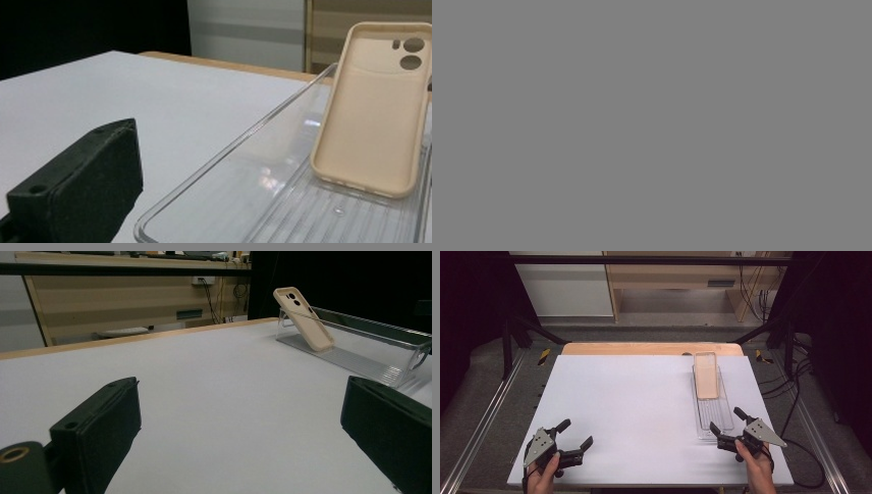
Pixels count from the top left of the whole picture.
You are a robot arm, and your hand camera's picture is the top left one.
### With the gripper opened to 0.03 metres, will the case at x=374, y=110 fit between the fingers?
No.

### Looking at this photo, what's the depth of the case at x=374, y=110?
26.7 centimetres.

